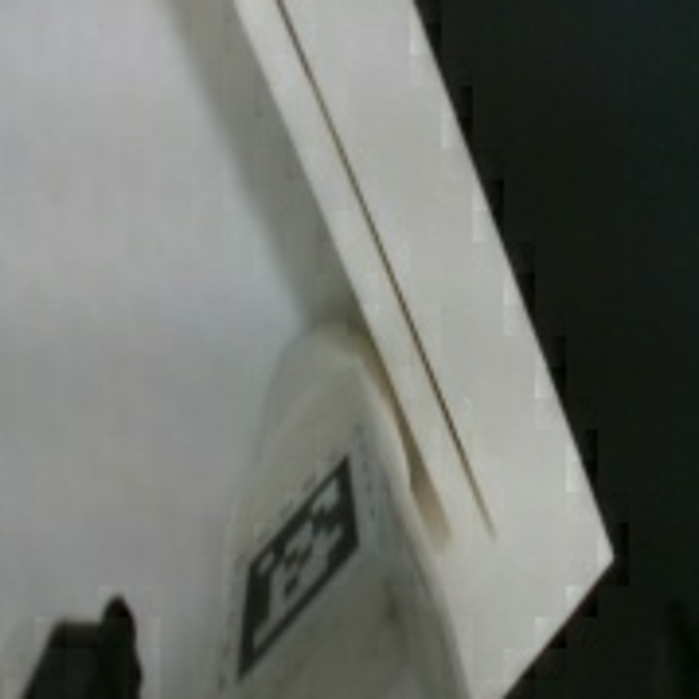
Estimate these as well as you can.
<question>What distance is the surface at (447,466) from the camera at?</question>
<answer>Approximately 0.134 m</answer>
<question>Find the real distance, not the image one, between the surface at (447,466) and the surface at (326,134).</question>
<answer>Approximately 0.048 m</answer>
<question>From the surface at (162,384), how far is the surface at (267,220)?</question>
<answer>Approximately 0.035 m</answer>
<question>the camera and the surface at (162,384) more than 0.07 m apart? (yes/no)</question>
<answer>Yes</answer>
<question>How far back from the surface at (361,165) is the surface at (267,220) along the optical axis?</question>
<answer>Approximately 0.026 m</answer>
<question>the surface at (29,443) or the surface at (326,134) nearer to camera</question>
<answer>The surface at (326,134)</answer>
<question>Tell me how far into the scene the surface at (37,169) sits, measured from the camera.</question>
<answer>Approximately 0.141 m</answer>
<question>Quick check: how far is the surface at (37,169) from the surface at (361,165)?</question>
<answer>Approximately 0.076 m</answer>
